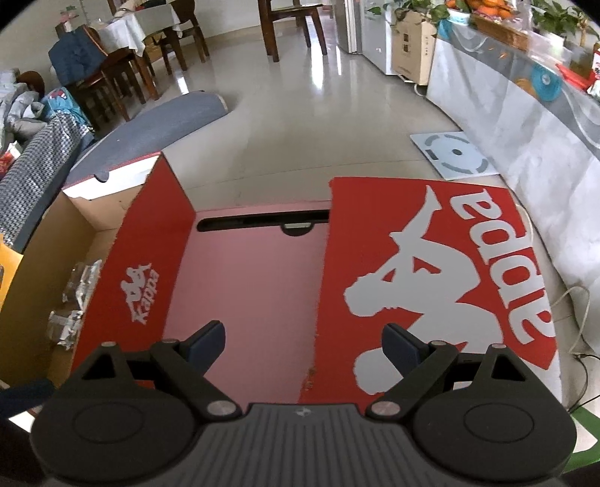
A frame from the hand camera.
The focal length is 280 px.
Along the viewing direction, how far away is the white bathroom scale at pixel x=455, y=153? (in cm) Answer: 78.2 cm.
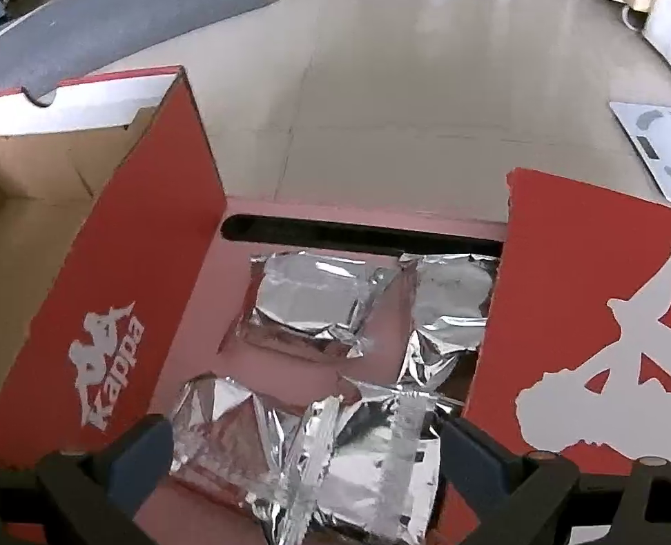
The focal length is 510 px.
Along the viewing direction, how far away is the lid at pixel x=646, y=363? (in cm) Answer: 22.5 cm.
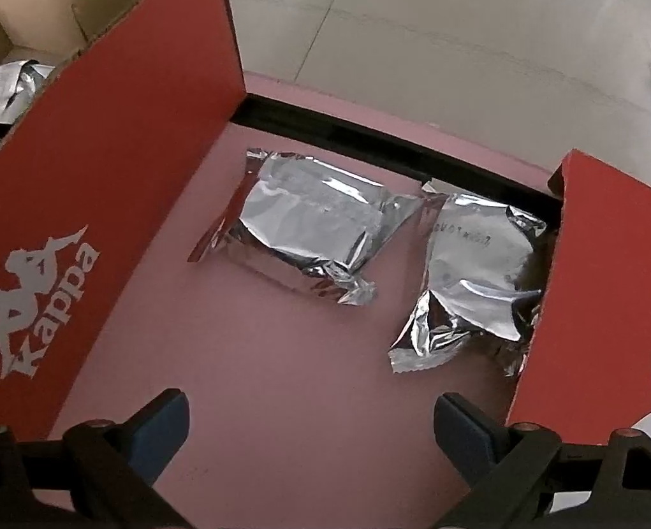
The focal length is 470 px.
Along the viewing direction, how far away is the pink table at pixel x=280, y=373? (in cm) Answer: 21.2 cm.
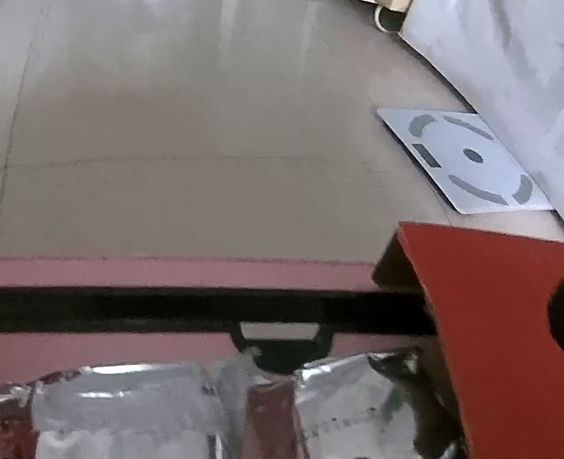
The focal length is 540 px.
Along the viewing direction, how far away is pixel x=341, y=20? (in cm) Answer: 124.7 cm.
